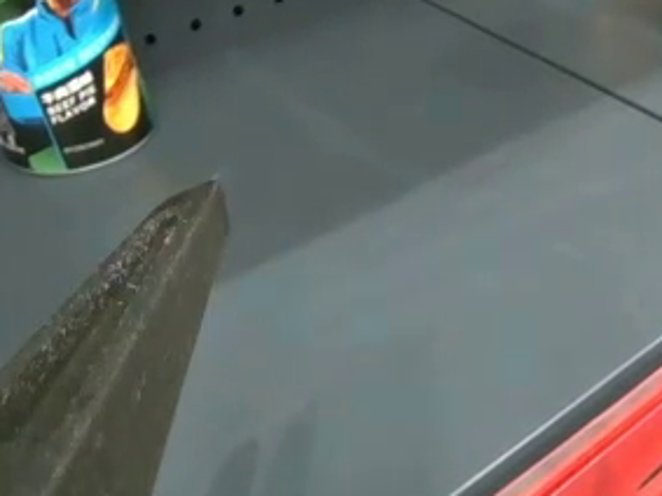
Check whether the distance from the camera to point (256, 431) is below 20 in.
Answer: Yep.
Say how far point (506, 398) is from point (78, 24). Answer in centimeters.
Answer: 26.6
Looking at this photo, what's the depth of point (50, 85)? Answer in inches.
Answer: 15.4
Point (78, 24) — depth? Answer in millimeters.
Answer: 385
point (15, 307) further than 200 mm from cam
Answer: Yep.
